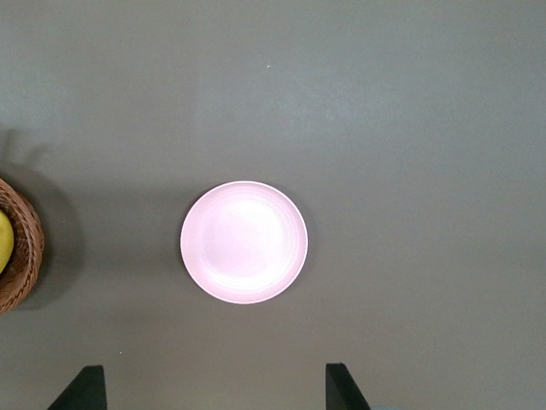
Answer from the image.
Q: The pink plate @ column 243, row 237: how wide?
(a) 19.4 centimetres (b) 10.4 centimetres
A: a
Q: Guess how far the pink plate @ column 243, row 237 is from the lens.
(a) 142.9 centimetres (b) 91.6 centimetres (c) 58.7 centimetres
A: c
